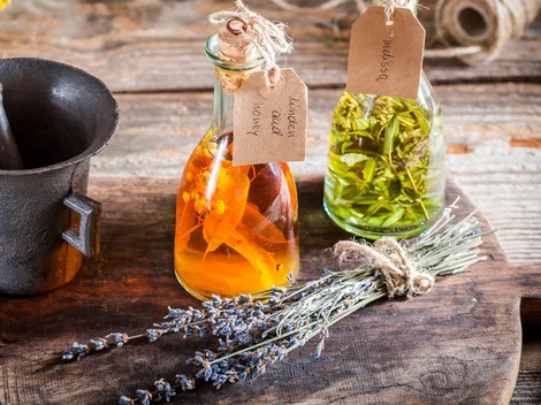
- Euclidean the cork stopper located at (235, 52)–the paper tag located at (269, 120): 5.1 centimetres.
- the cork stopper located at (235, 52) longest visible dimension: 4.5 centimetres.
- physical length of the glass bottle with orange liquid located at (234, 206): 16.9 centimetres.
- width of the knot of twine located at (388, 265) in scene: 3.4 centimetres.
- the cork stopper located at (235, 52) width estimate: 2.3 centimetres.
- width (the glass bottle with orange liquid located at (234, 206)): 7.8 centimetres.
